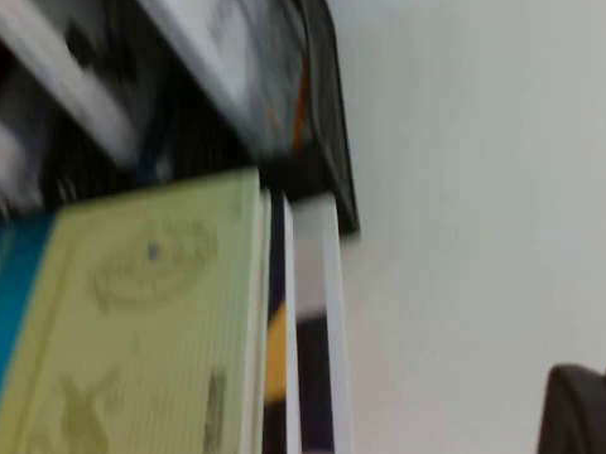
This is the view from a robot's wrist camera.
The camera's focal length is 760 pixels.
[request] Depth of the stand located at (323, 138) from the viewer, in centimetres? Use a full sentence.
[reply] The camera sees the stand located at (323, 138) at a depth of 41.9 cm.
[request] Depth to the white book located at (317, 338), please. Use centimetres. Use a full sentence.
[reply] The white book located at (317, 338) sits 37.8 cm from the camera.
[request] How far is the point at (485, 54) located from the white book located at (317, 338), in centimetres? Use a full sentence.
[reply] The point at (485, 54) and the white book located at (317, 338) are 29.9 cm apart.
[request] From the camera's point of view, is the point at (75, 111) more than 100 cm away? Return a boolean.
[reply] false
